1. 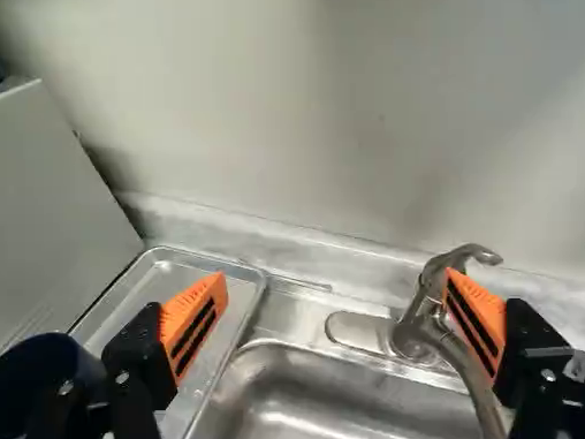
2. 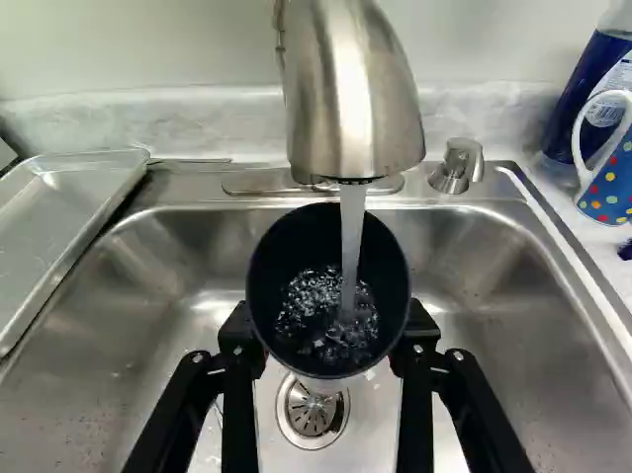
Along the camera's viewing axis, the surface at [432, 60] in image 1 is 24.3 cm out.
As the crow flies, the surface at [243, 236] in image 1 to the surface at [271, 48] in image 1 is 29.8 cm.
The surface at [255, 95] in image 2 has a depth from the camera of 34.6 cm.
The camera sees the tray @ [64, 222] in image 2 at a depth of 32.5 cm.
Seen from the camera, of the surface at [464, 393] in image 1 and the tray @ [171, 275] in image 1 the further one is the tray @ [171, 275] in image 1.
